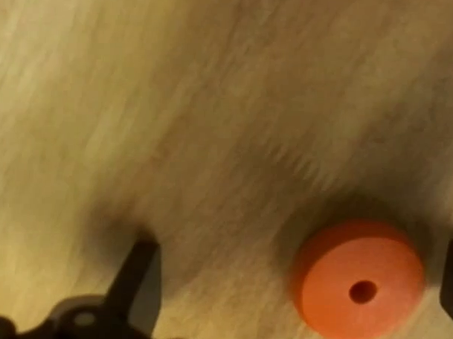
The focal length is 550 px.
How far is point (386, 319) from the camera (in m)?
0.151
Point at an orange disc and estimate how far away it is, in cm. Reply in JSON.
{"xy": [357, 268], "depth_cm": 14.5}
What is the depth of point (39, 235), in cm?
14.9
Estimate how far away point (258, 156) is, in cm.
14.4
